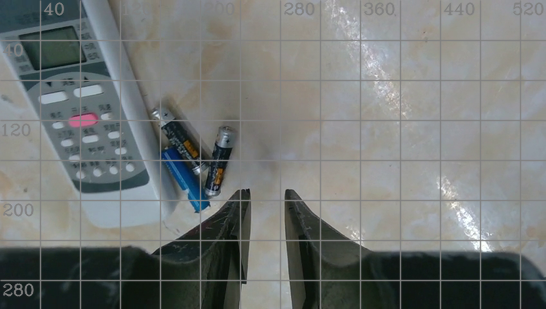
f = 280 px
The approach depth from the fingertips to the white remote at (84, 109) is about 27 mm.
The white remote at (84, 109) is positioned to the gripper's left.
